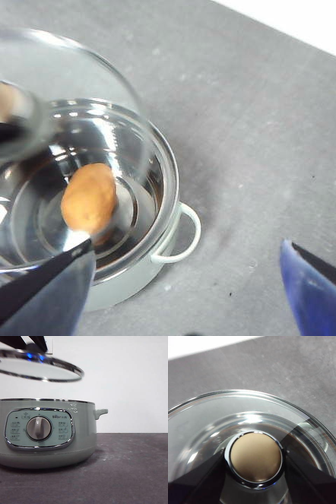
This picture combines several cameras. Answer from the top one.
Operator: Quick one: fingertip distance to the pot near [171, 179]? Measure in centimetres.
Robot: About 26.1 cm.
Operator: Quick one: fingertip distance to the orange-brown potato near [90, 199]? Measure in centimetres.
Robot: About 29.4 cm.
